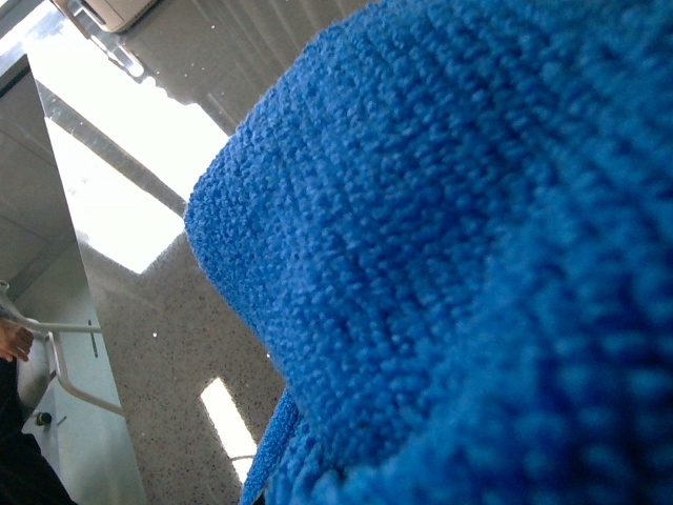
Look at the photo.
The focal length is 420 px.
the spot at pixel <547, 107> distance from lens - 5.8 cm
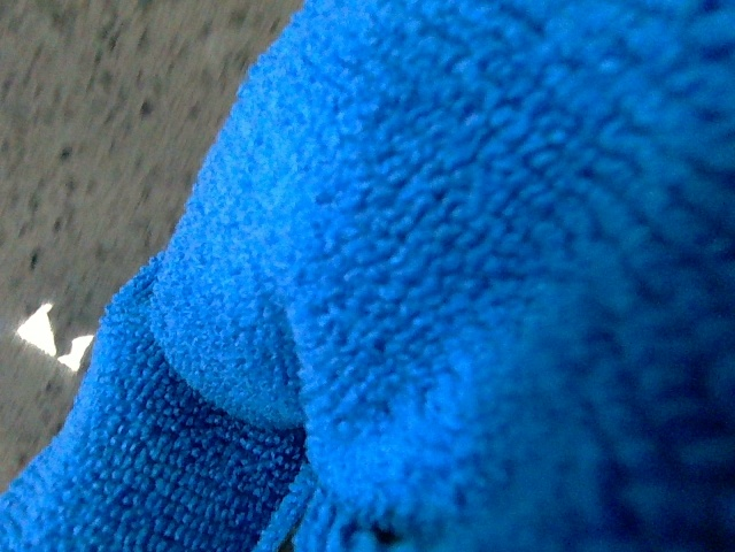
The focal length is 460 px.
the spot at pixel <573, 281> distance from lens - 7.3 cm
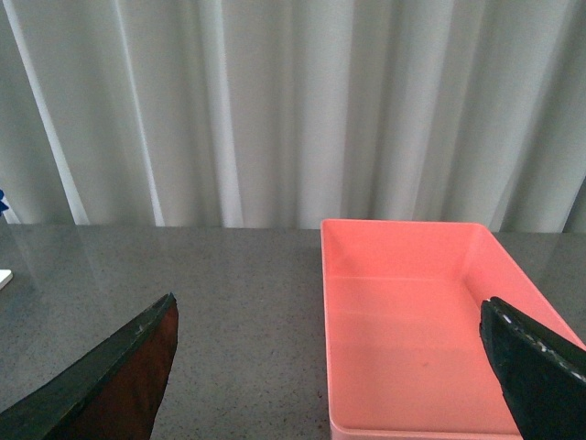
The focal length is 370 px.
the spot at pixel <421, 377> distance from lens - 42.7 cm
